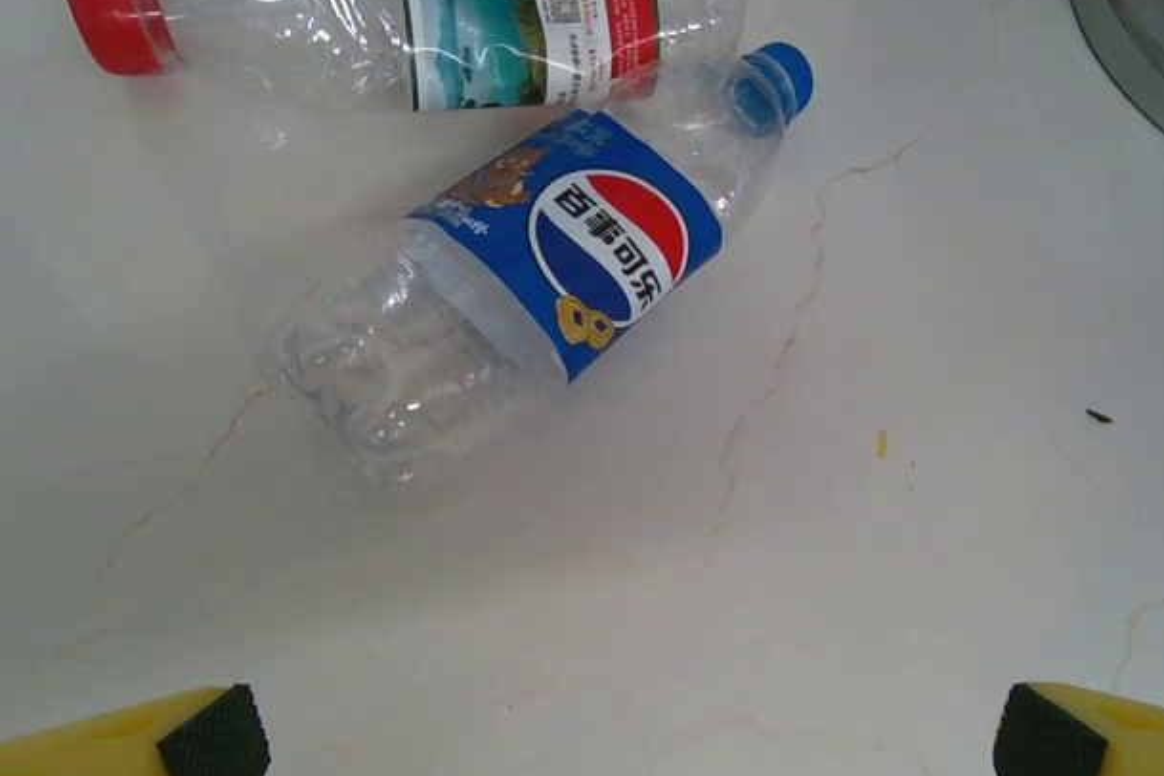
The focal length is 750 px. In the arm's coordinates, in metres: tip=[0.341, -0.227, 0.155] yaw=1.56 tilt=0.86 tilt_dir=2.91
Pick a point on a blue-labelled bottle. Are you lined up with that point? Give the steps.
Blue-labelled bottle: at (490, 297)
Going straight down, the gripper lands at: (508, 739)
Error right in the picture ≈ -0.016 m
Error up in the picture ≈ 0.117 m
Picture right, in the arm's axes = (cos(yaw), sin(yaw)) = (cos(1.56), sin(1.56)) = (0.011, 1.000)
Picture up, in the arm's axes = (-sin(yaw), cos(yaw)) = (-1.000, 0.011)
Move = error right · picture right + error up · picture up = -0.016 · (0.011, 1.000) + 0.117 · (-1.000, 0.011) = (-0.117, -0.015) m
Goal = tip + move = (0.341, -0.227) + (-0.117, -0.015) = (0.224, -0.242) m
Length of the move = √((-0.117)² + (-0.015)²) = 0.118 m
Lined up (within 0.02 m)? 0.118 ≥ 0.02, so no
